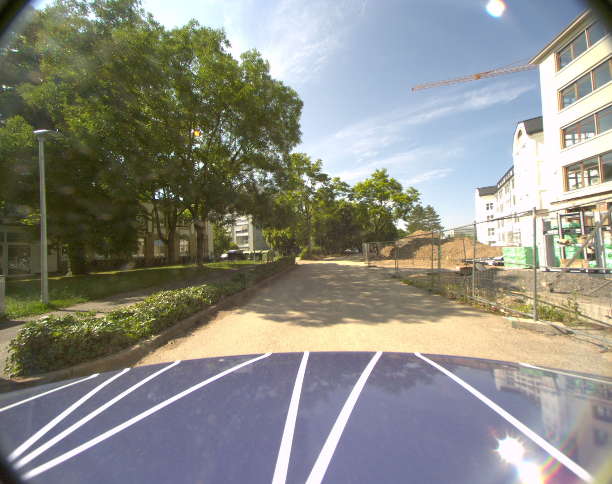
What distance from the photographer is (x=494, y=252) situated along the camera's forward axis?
1684 cm

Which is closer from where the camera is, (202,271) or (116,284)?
(116,284)

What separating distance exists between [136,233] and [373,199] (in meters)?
23.6

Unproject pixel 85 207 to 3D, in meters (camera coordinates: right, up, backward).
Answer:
(-9.10, 1.53, -8.81)

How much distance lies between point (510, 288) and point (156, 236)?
30.0m

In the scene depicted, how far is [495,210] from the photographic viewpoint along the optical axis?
6722 cm

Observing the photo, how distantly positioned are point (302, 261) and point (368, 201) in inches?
501

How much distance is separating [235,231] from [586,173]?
62.1 metres

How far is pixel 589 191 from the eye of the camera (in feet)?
62.0

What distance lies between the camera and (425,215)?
78599mm

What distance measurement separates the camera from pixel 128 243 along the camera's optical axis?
12.3 m

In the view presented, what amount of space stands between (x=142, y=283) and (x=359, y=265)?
15.0 metres

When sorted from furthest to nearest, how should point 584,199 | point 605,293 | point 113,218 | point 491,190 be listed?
1. point 491,190
2. point 584,199
3. point 113,218
4. point 605,293

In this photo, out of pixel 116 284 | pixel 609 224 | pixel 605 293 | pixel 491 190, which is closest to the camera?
pixel 609 224

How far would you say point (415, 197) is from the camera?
87.4ft

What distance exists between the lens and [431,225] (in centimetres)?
7619

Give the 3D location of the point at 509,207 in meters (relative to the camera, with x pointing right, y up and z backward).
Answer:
(51.59, 9.41, -54.91)

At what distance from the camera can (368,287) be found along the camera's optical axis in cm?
860

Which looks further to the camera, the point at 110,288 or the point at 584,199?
the point at 584,199

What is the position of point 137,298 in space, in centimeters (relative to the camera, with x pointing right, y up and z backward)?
(-586, -185, -740)

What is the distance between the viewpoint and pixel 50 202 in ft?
30.6

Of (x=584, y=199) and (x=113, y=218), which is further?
(x=584, y=199)

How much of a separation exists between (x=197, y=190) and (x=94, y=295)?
4699mm
